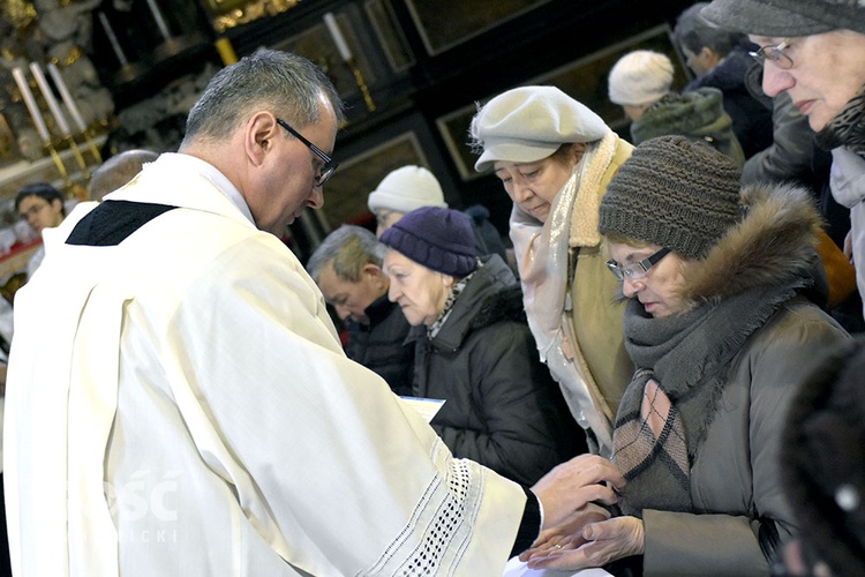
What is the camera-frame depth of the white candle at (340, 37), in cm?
655.9
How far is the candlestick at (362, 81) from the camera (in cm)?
684.4
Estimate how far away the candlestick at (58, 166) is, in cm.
653.5
